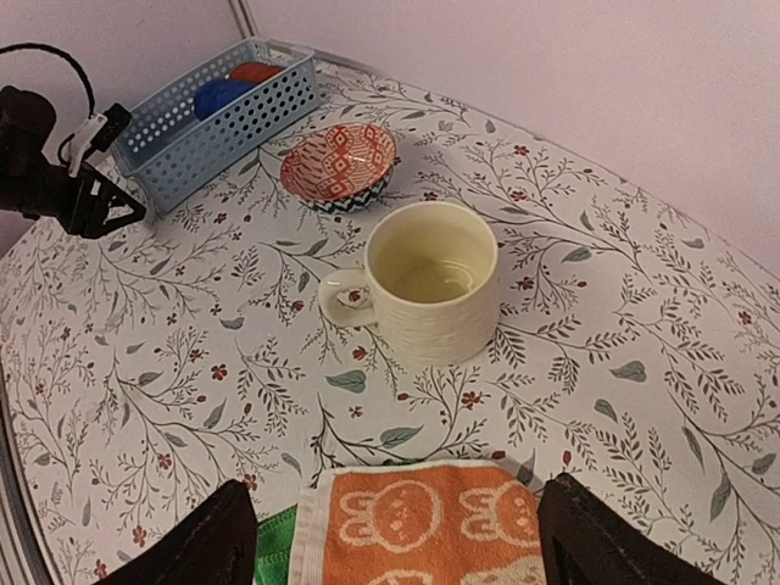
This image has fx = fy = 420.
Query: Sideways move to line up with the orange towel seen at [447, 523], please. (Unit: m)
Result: 0.032 m to the right.
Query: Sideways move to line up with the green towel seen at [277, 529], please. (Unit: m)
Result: 0.083 m to the left.
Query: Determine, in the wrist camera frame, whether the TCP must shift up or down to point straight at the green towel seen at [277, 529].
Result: Down from the camera's view.
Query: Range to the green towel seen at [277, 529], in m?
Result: Looks like 0.256 m.
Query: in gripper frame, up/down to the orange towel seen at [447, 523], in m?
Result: Offset is 0.134 m down.
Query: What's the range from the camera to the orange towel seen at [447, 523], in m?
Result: I'd estimate 0.221 m.
